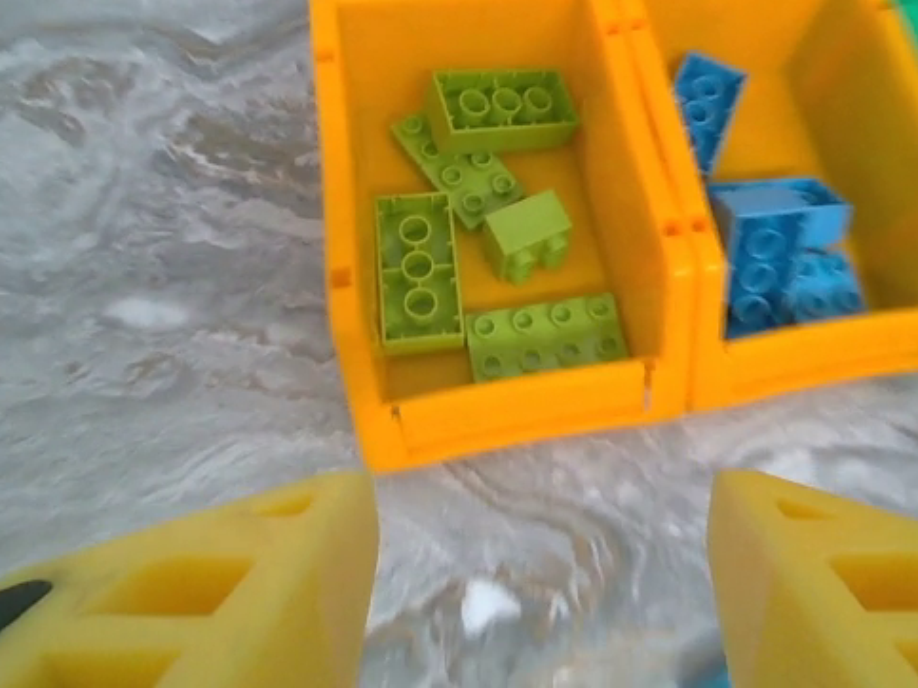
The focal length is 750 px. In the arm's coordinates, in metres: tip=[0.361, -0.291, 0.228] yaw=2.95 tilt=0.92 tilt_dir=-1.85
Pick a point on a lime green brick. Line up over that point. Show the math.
Lime green brick: pixel (529, 230)
Spot straight below the gripper: (481, 580)
Gap right in the image ≈ 0.014 m
Gap up in the image ≈ 0.127 m
Image right, in the arm's axes = (cos(yaw), sin(yaw)) = (cos(2.95), sin(2.95)) = (-0.982, 0.190)
Image up, in the arm's axes = (-sin(yaw), cos(yaw)) = (-0.190, -0.982)
Move = gap right × image right + gap up × image up = 0.014 × (-0.982, 0.190) + 0.127 × (-0.190, -0.982) = (-0.038, -0.122) m
Target = tip + move = (0.361, -0.291) + (-0.038, -0.122) = (0.323, -0.413) m
Length of the move = √((-0.038)² + (-0.122)²) = 0.128 m
Lined up before the move (within 0.02 m)? 0.128 ≥ 0.02, so no
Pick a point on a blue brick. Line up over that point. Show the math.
Blue brick: pixel (823, 289)
Spot straight below the gripper: (481, 580)
Gap right in the image ≈ 0.140 m
Gap up in the image ≈ 0.112 m
Image right, in the arm's axes = (cos(yaw), sin(yaw)) = (cos(2.95), sin(2.95)) = (-0.982, 0.190)
Image up, in the arm's axes = (-sin(yaw), cos(yaw)) = (-0.190, -0.982)
Move = gap right × image right + gap up × image up = 0.140 × (-0.982, 0.190) + 0.112 × (-0.190, -0.982) = (-0.159, -0.083) m
Target = tip + move = (0.361, -0.291) + (-0.159, -0.083) = (0.202, -0.374) m
Length of the move = √((-0.159)² + (-0.083)²) = 0.179 m
Lined up before the move (within 0.02 m)? 0.179 ≥ 0.02, so no
